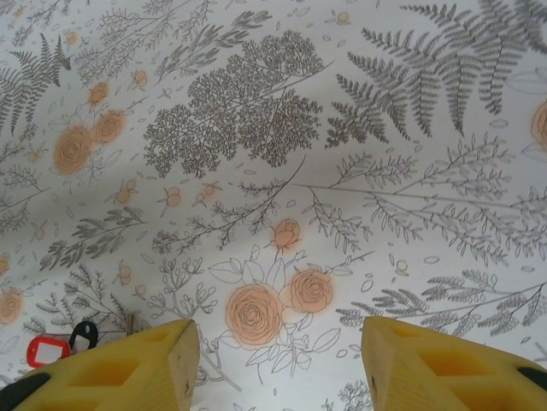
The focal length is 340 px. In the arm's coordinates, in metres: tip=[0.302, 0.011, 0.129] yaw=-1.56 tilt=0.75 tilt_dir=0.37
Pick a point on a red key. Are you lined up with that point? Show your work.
Red key: pixel (47, 349)
Where the gripper would land if it went straight down: (338, 309)
Gap right in the image: about -0.226 m
Gap up in the image: about -0.030 m
Image right, in the arm's axes = (cos(yaw), sin(yaw)) = (cos(-1.56), sin(-1.56)) = (0.011, -1.000)
Image up, in the arm's axes = (-sin(yaw), cos(yaw)) = (1.000, 0.011)
Move = gap right * image right + gap up * image up = -0.226 * (0.011, -1.000) + (-0.030) * (1.000, 0.011) = (-0.032, 0.226) m
New position = tip + move = (0.302, 0.011) + (-0.032, 0.226) = (0.270, 0.237) m
Distance to move = sqrt((-0.032)^2 + 0.226^2) = 0.228 m
Lined up (within 0.02 m)? 0.228 >= 0.02, so no
